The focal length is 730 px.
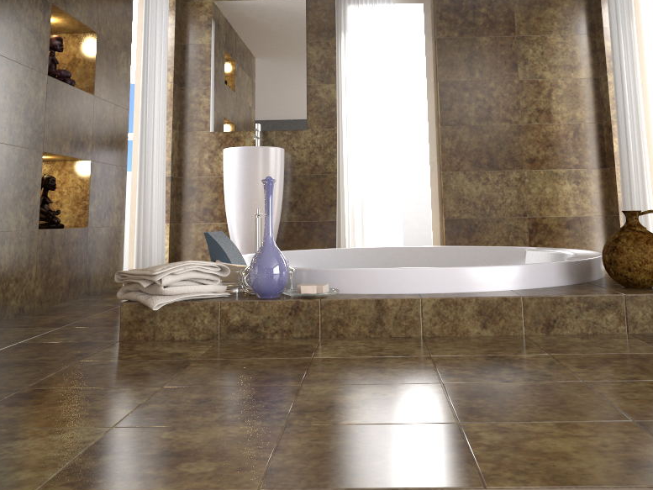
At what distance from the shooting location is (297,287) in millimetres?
2598

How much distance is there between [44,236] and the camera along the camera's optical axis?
11.4 ft

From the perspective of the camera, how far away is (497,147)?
5.61 m

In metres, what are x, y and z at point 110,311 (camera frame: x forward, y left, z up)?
(3.37, 0.95, -0.28)

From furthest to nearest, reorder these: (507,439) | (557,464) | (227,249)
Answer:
(227,249) > (507,439) > (557,464)

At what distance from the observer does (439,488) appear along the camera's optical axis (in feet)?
3.83

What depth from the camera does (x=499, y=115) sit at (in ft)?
18.4

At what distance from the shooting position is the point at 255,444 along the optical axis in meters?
1.40

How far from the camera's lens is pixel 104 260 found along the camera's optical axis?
4.27 metres

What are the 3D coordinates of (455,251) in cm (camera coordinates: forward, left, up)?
(425, -73, -3)

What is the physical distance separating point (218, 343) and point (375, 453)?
122 centimetres

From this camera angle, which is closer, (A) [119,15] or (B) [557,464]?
(B) [557,464]

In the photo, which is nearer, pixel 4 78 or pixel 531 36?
pixel 4 78

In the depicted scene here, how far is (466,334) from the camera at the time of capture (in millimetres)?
2489

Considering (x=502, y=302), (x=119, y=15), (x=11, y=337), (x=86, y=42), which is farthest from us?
(x=119, y=15)

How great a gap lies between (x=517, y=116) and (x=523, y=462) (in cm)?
467

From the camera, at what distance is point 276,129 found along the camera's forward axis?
5698mm

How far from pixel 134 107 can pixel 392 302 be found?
12.1ft

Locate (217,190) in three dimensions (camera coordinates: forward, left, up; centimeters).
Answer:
(575, 85, 43)

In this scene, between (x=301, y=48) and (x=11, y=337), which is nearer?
(x=11, y=337)

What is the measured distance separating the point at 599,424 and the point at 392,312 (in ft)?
3.57

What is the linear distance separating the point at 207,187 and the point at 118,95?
59.9 inches

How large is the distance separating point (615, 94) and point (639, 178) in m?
0.67
